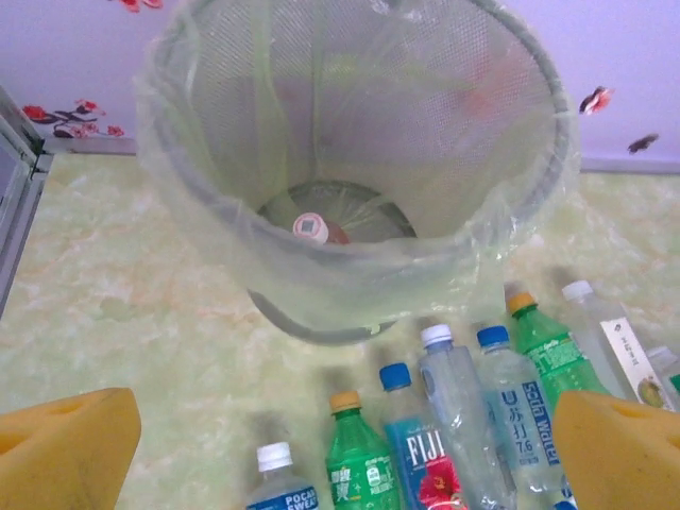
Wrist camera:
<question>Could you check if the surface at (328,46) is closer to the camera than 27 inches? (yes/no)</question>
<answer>yes</answer>
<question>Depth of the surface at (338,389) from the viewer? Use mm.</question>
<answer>~450 millimeters</answer>
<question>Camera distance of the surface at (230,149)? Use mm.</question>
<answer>~384 millimeters</answer>
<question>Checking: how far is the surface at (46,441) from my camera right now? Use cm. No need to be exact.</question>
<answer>~7 centimeters</answer>
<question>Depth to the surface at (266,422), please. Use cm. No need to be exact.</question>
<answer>~43 centimeters</answer>
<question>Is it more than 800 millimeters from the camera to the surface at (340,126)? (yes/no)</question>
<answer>no</answer>
